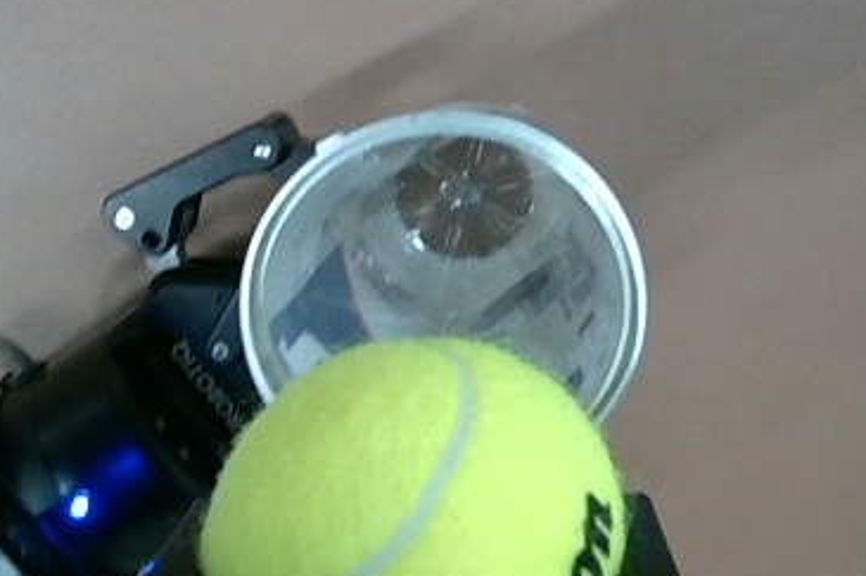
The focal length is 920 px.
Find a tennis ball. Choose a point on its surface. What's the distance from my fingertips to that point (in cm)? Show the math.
Where the fingertips would meet: at (422, 532), depth ≈ 16.4 cm
Tennis ball: at (411, 548), depth ≈ 11.3 cm
Forward = object depth - fingertip depth = 11.3 - 16.4 = -5.1 cm
Right of the fingertips ≈ 0.2 cm
Down from the fingertips ≈ -1.7 cm
Straight-line distance = √(forward² + right² + down²) = √((-5.1)² + 0.2² + (-1.7)²) = 5.4 cm
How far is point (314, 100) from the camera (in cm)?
36.6
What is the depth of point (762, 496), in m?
0.430
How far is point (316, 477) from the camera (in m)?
0.121
